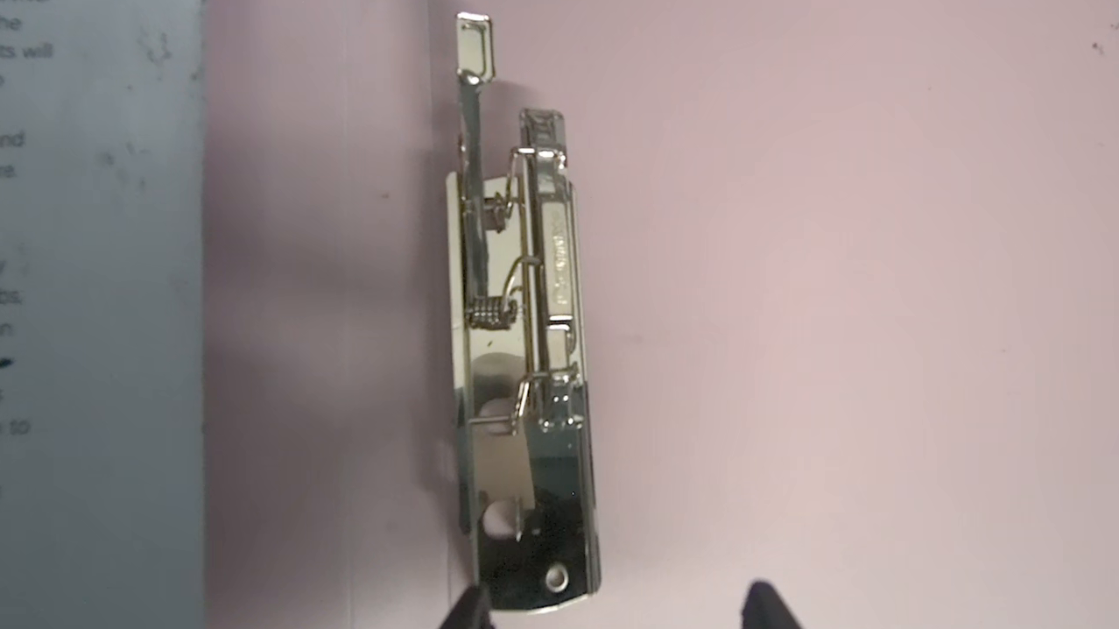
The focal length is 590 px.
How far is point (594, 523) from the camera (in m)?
0.143
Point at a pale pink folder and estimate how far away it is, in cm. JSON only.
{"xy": [816, 31], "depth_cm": 18.5}
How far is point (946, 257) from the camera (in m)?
0.185
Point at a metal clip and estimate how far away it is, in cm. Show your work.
Pixel: (518, 327)
Endpoints: (451, 315), (580, 306)
Span in pixels = sqrt((580 - 451)**2 + (315 - 306)**2) = 129 px
Real span ~ 3.0 cm
Distance = focal length * real span / span in pixels = 590 * 3.0 / 129 = 13.7 cm
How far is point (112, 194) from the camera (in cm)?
12.0
